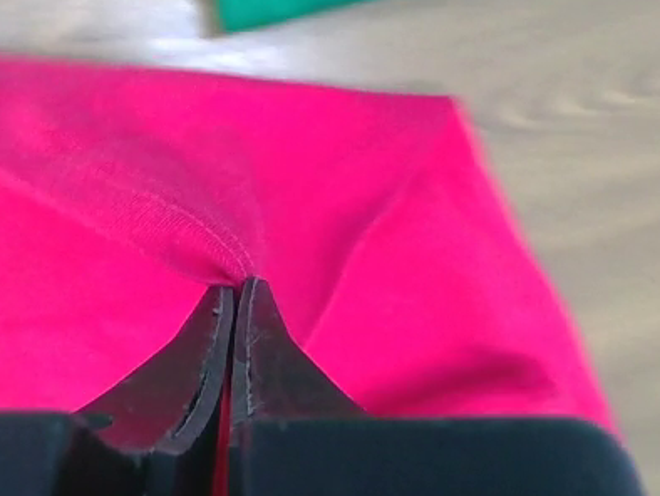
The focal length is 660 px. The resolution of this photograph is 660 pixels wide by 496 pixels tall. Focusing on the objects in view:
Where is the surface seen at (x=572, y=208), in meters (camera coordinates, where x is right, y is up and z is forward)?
(0.095, 0.016, 0.272)

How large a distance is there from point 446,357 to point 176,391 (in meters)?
0.185

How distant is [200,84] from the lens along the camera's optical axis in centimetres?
21.1

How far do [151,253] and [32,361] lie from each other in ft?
0.177

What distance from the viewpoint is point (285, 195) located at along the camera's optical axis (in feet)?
0.747

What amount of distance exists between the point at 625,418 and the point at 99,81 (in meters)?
0.259

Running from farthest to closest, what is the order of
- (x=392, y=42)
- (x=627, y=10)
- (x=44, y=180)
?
(x=627, y=10) → (x=392, y=42) → (x=44, y=180)

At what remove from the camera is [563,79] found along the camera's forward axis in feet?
0.850

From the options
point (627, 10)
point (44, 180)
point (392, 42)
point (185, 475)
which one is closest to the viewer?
point (185, 475)

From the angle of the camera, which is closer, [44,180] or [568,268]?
[44,180]

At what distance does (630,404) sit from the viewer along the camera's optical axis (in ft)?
0.997

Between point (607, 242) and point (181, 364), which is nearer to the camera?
point (181, 364)

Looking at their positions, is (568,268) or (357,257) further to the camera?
(568,268)

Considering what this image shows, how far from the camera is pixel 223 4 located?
19.1 cm

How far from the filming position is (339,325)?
0.245m

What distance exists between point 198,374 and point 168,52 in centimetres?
14.6

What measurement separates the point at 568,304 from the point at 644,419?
0.072 meters

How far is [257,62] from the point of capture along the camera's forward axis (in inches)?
8.58

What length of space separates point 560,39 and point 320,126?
10.1 cm

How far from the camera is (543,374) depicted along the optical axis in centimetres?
27.0

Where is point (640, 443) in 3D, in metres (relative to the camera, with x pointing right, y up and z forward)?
(0.136, -0.086, 0.311)

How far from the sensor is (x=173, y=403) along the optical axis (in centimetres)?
8.1

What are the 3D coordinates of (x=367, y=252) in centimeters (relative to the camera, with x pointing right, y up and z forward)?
(1.3, -0.1, 24.3)
